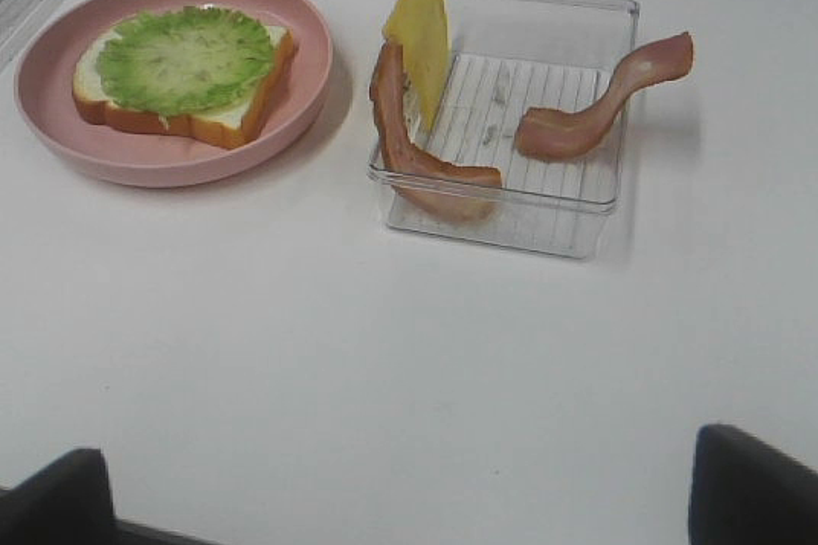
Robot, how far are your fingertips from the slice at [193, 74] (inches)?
16.2 inches
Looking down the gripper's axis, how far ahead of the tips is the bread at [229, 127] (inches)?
14.4 inches
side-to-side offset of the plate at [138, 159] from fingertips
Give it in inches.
left by 5.8 inches
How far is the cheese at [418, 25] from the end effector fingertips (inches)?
15.0 inches
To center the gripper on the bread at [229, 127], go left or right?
left
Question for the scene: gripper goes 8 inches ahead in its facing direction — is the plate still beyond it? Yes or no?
yes
